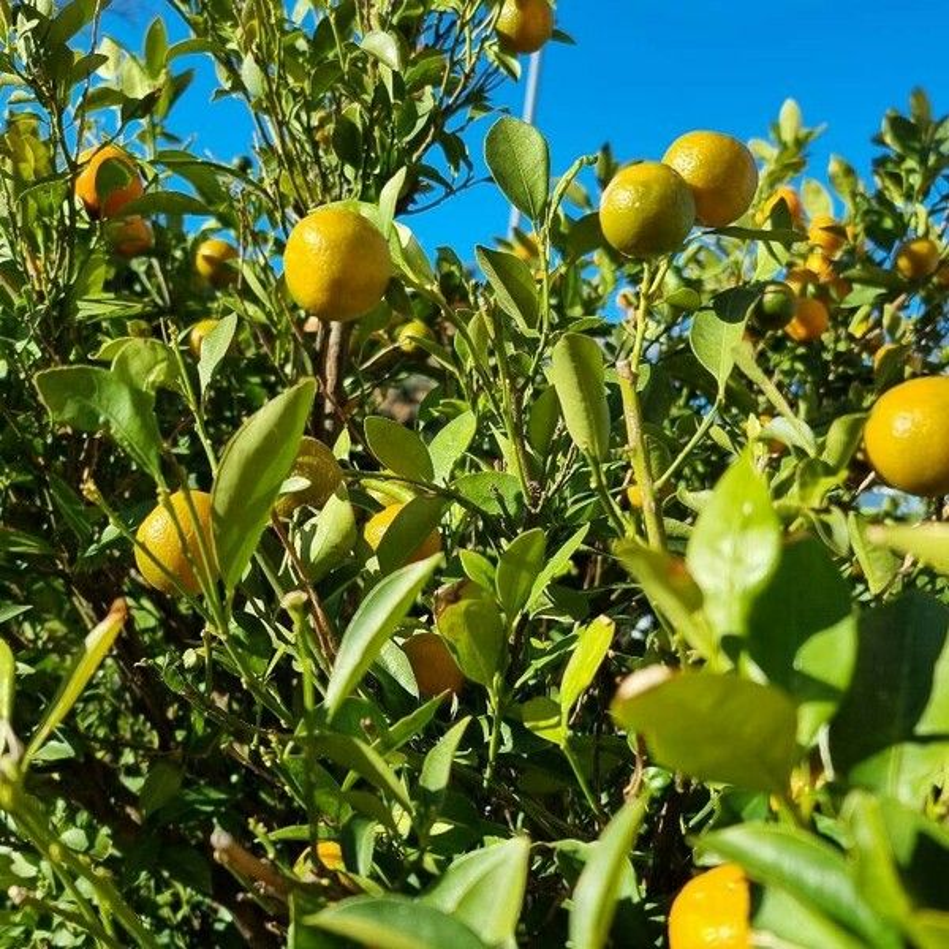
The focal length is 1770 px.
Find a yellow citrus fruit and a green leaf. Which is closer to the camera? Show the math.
Yellow citrus fruit: at (336, 264), depth: about 63.1 cm
Green leaf: at (255, 476), depth: about 45.3 cm
Compare the depths: 45.3 < 63.1
Closer: green leaf
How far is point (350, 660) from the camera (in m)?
0.430
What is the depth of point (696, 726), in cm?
37.2
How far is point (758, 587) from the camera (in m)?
0.397
